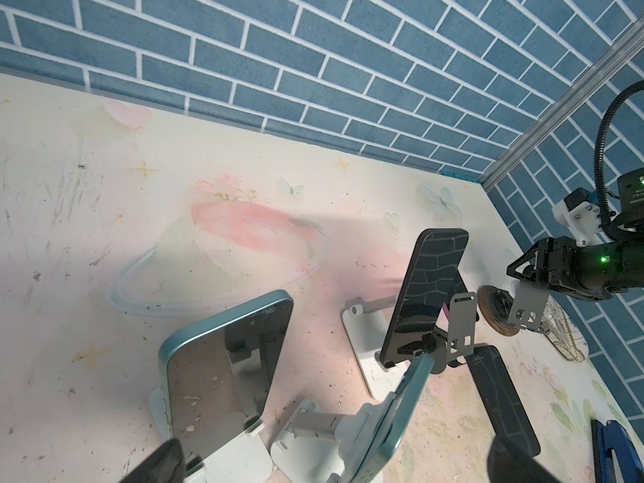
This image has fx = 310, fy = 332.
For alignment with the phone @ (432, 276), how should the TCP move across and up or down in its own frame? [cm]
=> right by 10.3 and down by 5.4
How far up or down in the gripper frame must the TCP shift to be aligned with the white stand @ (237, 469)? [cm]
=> down by 17.0
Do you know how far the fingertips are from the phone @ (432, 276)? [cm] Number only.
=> 24.2
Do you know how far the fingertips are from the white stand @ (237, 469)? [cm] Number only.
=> 21.5
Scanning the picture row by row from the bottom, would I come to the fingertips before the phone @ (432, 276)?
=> yes
